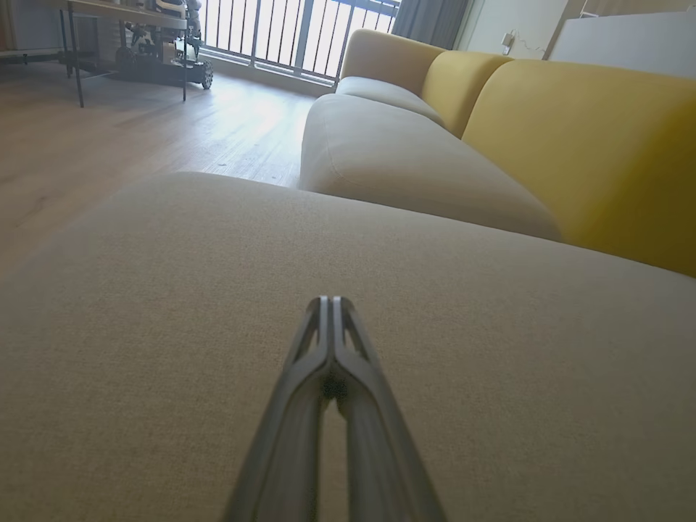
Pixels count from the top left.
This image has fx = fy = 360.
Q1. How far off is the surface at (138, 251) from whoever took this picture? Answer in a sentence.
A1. The estimated depth of the surface at (138, 251) from the camera is 30.1 centimeters.

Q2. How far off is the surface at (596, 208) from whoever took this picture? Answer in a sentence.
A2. The estimated depth of the surface at (596, 208) from the camera is 79.6 centimeters.

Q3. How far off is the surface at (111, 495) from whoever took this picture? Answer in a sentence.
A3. The estimated depth of the surface at (111, 495) from the camera is 15.5 centimeters.

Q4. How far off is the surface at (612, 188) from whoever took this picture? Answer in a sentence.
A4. The estimated depth of the surface at (612, 188) from the camera is 76.7 centimeters.

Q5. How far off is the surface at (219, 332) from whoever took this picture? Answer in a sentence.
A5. The estimated depth of the surface at (219, 332) from the camera is 24.1 centimeters.

